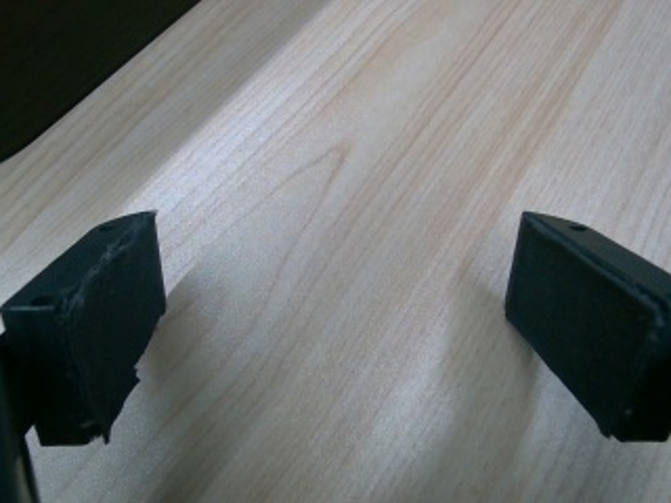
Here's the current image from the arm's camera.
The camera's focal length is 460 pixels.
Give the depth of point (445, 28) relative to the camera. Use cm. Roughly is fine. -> 14 centimetres
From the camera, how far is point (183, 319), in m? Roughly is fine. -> 0.10 metres
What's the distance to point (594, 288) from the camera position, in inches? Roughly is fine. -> 3 inches
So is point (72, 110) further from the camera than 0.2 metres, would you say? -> No
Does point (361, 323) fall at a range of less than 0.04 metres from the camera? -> No
